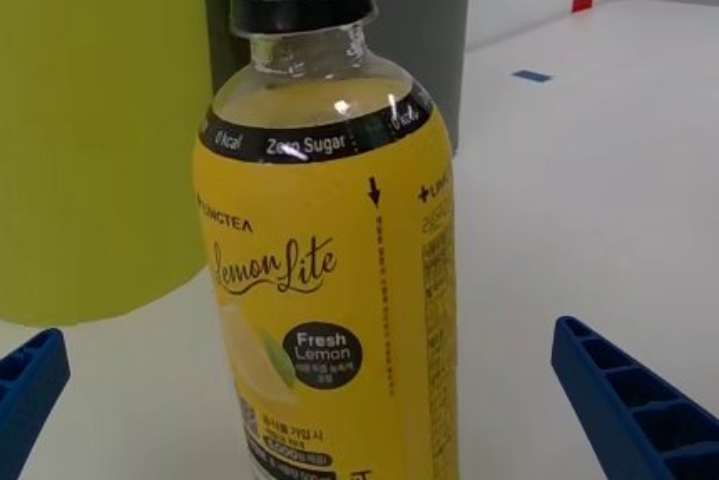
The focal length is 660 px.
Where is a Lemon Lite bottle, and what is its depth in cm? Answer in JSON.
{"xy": [326, 206], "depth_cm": 13.3}
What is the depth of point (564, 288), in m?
0.344
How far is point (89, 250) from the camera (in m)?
0.340
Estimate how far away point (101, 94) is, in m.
0.310
